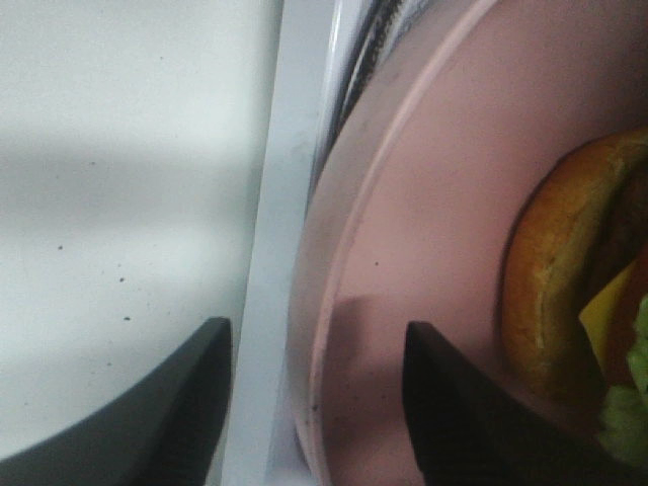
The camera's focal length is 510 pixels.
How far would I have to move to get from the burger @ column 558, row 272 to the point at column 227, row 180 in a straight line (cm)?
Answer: around 11.1 cm
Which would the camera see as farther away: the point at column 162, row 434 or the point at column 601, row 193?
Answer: the point at column 601, row 193
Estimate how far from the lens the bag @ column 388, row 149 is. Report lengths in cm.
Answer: I can't see the bag here.
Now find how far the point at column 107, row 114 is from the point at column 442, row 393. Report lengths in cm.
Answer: around 11.6 cm
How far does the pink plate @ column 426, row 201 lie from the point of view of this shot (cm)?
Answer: around 15.0 cm
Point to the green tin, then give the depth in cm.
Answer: I don't see any green tin in this image.
